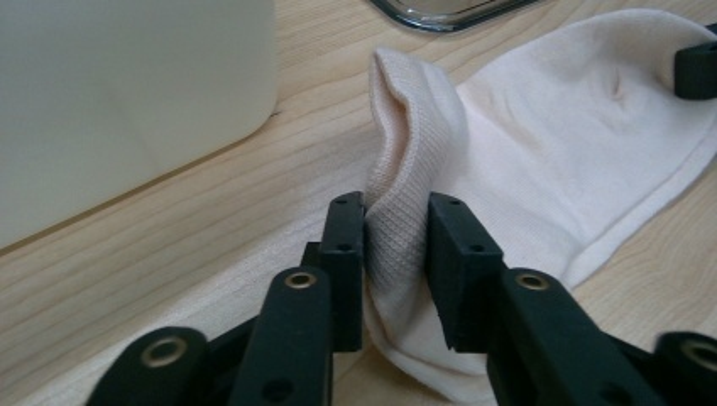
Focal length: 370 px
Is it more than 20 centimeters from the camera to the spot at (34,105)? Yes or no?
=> No.
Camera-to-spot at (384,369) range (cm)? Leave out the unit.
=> 9.5
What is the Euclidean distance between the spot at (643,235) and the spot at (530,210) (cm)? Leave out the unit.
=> 5.5
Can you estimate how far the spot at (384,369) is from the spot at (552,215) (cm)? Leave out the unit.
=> 7.6
